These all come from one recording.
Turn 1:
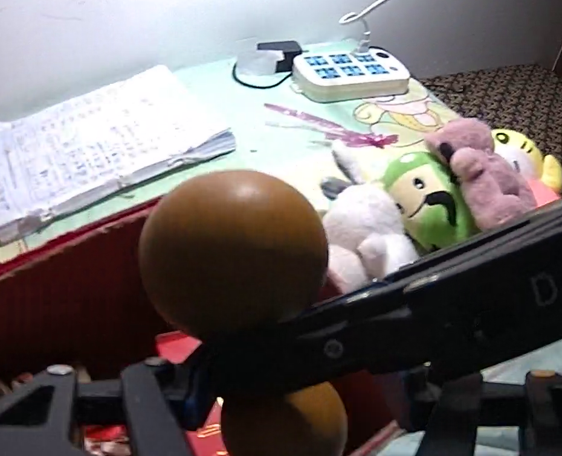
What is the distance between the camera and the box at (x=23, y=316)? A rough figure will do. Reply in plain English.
26 cm, roughly.
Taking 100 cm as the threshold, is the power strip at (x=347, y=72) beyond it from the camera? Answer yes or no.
No.
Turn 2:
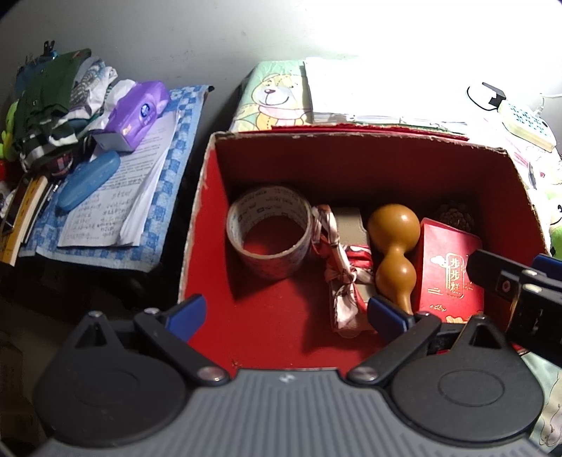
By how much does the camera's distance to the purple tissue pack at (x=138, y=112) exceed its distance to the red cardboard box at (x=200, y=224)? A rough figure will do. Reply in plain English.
Looks like 20 cm.
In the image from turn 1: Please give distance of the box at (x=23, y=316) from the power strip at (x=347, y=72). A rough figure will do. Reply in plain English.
Looks like 52 cm.
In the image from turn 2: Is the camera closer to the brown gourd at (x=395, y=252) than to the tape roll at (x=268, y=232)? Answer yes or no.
Yes.
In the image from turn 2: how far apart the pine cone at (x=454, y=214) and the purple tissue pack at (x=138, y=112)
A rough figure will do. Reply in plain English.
Estimated: 50 cm.
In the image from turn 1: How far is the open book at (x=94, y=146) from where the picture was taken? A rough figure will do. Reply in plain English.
I'd estimate 47 cm.
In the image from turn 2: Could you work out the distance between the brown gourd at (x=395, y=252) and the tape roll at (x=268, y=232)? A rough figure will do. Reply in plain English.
Just about 14 cm.
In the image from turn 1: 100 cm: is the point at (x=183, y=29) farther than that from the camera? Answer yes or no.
No.
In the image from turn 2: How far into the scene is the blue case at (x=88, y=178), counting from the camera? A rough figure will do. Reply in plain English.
Maybe 35 cm.
